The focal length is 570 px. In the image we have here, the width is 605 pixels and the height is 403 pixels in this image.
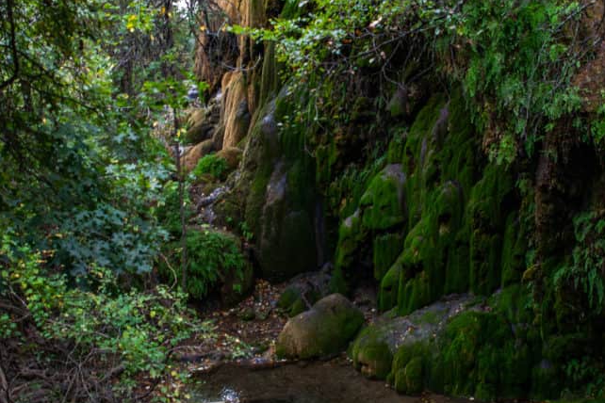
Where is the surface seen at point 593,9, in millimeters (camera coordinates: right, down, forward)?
(3310, -2180, 6396)

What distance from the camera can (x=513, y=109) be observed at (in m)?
6.94

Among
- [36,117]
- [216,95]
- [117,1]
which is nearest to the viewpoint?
[36,117]

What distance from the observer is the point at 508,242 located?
824cm

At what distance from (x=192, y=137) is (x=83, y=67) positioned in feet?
50.3

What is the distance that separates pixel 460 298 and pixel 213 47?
11.5m

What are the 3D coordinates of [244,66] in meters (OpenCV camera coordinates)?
(-1.67, -3.93, 16.61)

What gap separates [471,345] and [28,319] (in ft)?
17.9

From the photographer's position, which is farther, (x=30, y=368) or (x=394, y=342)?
(x=394, y=342)

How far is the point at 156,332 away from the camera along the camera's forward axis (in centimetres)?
536

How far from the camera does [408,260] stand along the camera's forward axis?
9.45 meters

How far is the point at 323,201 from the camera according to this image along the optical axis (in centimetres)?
1288

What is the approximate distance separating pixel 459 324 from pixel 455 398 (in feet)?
3.37

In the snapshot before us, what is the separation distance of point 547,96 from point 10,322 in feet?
17.4

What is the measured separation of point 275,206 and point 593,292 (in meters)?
7.75

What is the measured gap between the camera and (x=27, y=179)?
3.41m

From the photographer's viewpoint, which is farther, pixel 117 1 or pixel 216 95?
pixel 216 95

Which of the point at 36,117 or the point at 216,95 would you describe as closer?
the point at 36,117

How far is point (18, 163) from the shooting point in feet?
10.3

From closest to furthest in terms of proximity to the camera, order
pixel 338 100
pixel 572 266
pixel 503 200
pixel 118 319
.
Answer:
pixel 118 319
pixel 572 266
pixel 503 200
pixel 338 100

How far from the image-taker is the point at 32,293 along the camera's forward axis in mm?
4817

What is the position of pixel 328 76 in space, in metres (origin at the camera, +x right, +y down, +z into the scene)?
(0.24, -1.15, 5.25)

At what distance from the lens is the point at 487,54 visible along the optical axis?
7.07 meters
